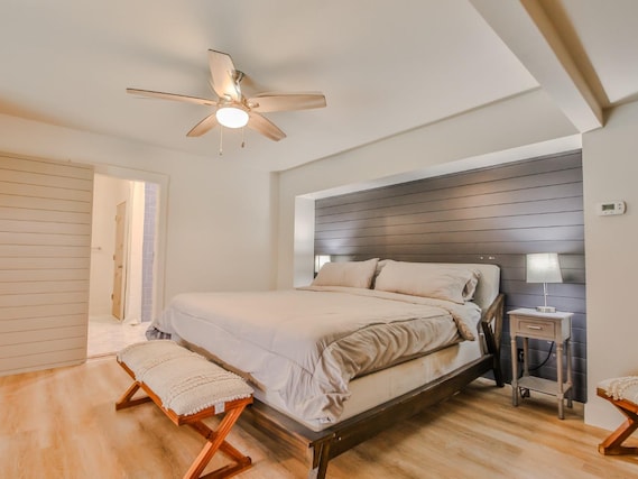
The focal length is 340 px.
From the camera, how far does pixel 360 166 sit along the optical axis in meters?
4.00

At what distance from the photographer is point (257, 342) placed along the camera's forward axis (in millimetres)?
1945

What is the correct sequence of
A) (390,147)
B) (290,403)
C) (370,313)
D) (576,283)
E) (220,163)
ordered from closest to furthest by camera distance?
(290,403) → (370,313) → (576,283) → (390,147) → (220,163)

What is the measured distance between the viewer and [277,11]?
1.80 metres

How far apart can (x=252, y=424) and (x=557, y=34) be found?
2744 mm

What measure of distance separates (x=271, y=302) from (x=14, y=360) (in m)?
2.53

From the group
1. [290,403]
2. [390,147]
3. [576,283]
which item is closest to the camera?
[290,403]

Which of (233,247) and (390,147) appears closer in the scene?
(390,147)

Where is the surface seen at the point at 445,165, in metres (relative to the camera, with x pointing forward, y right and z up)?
(3.31, 1.20, 0.70)

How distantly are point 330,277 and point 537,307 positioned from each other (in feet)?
6.61

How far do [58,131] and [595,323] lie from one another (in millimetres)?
4899

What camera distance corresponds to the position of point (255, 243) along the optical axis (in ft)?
16.3

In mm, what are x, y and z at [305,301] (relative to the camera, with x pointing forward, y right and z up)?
(2791, -113, -502)

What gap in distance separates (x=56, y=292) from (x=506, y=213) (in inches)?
170

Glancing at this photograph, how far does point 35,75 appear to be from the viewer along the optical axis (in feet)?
7.87

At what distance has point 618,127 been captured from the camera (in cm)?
237

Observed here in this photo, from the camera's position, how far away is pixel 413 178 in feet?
12.5

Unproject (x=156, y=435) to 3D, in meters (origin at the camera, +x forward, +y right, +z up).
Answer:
(2.04, -0.99, -1.19)

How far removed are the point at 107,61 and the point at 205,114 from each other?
0.95 meters

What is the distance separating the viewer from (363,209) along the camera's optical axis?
439 centimetres

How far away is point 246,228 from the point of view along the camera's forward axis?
486cm

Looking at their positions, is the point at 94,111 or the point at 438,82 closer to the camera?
the point at 438,82

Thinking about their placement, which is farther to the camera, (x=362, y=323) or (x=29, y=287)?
(x=29, y=287)
